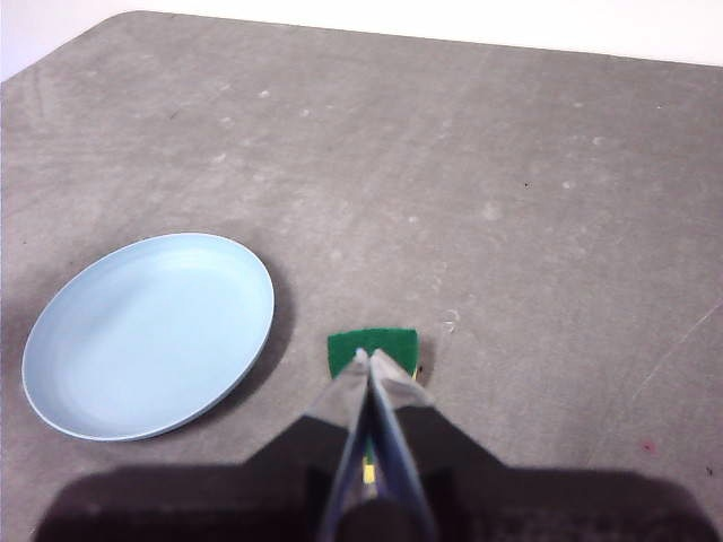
**From where this photo was taken, how far away is point x=385, y=180, in m?**
Approx. 0.547 meters

**Which of point x=31, y=130 and point x=586, y=370 is at the front, depth-wise?**
Point x=586, y=370

**Please tell me the depth of the plate at x=148, y=333 as seen from the camera. Answer in m.**
Approx. 0.436 meters

**Find out if point x=536, y=412 is farther than 0.69 meters from the camera
Answer yes or no.**
No

**Can you tell me whether point x=435, y=358 or point x=176, y=114 is closer to the camera?**
Point x=435, y=358

